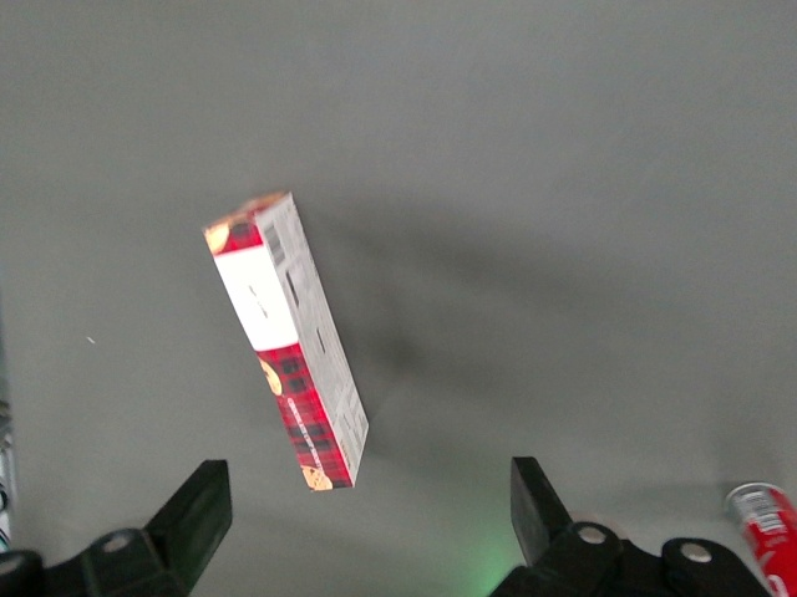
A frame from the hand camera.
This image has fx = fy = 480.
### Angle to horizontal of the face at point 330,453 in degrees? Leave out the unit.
2

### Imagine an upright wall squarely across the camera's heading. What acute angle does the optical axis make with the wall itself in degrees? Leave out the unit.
25

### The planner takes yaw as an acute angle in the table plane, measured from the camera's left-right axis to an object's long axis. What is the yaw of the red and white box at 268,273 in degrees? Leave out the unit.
75

